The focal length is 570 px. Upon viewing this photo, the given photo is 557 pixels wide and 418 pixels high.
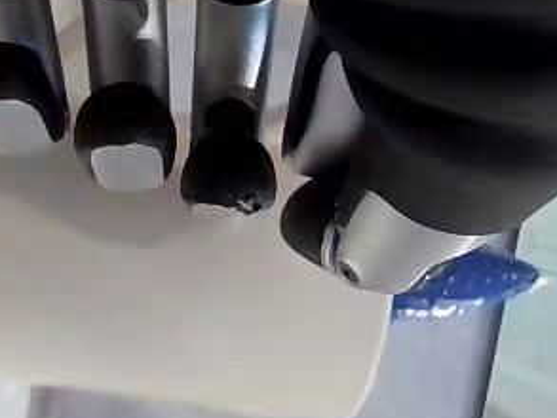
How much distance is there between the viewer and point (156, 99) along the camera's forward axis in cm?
11.7

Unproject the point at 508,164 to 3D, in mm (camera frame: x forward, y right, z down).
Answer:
(74, 26, -5)

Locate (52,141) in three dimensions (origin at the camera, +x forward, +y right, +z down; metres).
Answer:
(0.114, -0.046, -0.014)

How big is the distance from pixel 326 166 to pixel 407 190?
0.099ft

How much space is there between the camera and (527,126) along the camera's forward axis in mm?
69

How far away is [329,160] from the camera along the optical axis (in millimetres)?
113

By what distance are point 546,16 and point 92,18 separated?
79mm

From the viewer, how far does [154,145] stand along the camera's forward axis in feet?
0.375

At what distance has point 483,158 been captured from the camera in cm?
7.4

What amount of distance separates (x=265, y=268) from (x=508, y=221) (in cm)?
7.6

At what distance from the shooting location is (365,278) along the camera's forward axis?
10.8 cm

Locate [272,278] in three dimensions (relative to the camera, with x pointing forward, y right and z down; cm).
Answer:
(15.4, -0.2, 1.9)

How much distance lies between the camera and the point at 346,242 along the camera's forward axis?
0.347ft

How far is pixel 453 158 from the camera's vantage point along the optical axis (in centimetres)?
7.5

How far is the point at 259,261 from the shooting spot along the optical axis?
0.503ft
